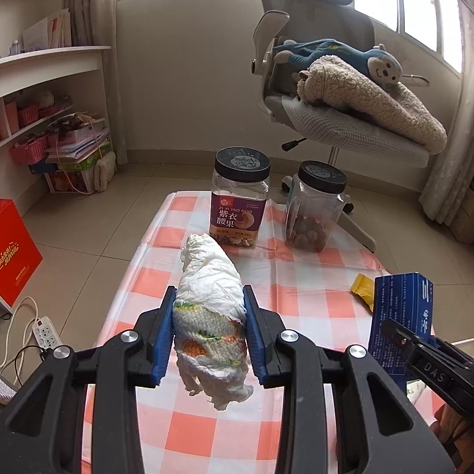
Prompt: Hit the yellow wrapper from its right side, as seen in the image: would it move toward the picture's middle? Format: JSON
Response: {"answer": "yes"}

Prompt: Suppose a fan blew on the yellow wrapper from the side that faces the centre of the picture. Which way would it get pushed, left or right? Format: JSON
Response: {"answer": "right"}

